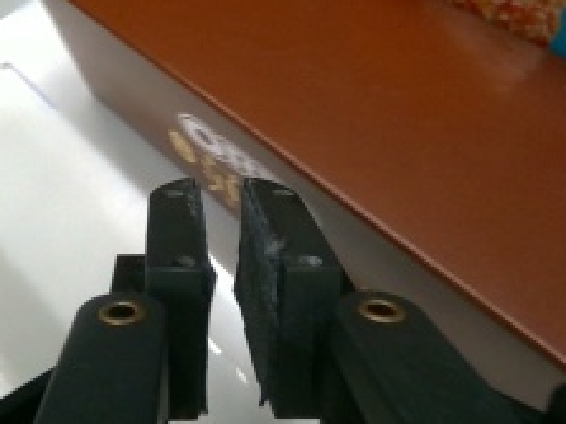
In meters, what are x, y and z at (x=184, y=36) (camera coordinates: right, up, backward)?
(-0.021, 0.037, -0.115)

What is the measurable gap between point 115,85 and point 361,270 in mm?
88

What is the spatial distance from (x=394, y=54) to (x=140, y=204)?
0.276 ft

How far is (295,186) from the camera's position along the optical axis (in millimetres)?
104

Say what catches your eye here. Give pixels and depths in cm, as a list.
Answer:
- brown rectangular box [463, 148]: 10.0 cm

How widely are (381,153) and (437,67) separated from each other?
0.022 meters

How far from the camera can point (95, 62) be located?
0.144 m

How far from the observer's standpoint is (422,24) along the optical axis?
0.113 metres

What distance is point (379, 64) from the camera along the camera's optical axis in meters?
0.109

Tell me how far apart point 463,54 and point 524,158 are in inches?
0.94

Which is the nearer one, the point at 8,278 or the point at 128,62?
the point at 128,62

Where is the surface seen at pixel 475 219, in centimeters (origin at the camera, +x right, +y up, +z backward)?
(3.0, -0.1, -9.3)

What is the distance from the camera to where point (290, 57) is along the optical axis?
111mm

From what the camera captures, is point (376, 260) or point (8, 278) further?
point (8, 278)

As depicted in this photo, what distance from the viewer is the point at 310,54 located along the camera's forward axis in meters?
0.111

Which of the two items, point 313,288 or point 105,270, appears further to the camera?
point 105,270

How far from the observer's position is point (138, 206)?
6.22 inches

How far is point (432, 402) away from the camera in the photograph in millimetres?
61
